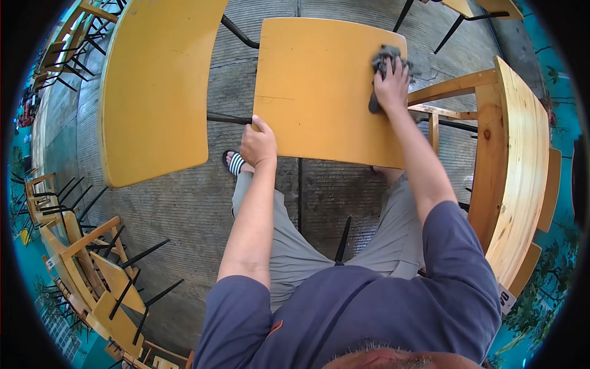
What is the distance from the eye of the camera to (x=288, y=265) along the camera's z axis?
1.395 feet

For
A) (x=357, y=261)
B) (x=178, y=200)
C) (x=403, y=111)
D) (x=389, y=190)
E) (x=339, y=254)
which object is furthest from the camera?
(x=178, y=200)

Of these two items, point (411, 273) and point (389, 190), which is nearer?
point (411, 273)

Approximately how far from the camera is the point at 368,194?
37.74 inches

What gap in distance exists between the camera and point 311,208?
0.974m

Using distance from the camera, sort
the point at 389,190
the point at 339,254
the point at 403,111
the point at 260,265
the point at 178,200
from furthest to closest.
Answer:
the point at 178,200, the point at 339,254, the point at 389,190, the point at 403,111, the point at 260,265

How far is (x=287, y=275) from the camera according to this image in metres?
0.419

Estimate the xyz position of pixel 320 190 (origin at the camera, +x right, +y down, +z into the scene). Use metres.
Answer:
(0.107, 0.035, 0.954)

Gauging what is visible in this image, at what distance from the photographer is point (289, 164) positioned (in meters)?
0.908

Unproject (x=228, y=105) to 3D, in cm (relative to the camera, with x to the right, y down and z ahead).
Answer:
(-34.8, -38.2, 82.9)

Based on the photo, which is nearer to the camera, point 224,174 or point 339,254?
point 339,254

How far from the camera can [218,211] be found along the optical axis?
96.5 centimetres

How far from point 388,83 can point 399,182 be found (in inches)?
12.31

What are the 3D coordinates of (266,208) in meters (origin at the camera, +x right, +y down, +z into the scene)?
(-0.063, 0.047, 0.360)

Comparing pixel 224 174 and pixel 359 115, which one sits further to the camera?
pixel 224 174

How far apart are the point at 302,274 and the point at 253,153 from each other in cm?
31.7

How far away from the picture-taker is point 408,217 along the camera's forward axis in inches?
17.16

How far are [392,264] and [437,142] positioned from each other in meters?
0.717

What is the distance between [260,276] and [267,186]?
182 millimetres

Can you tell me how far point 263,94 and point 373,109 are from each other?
0.968 ft

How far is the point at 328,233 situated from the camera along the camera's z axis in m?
1.013

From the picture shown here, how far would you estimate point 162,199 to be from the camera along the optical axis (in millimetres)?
958

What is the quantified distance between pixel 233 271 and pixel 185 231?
38.66 inches
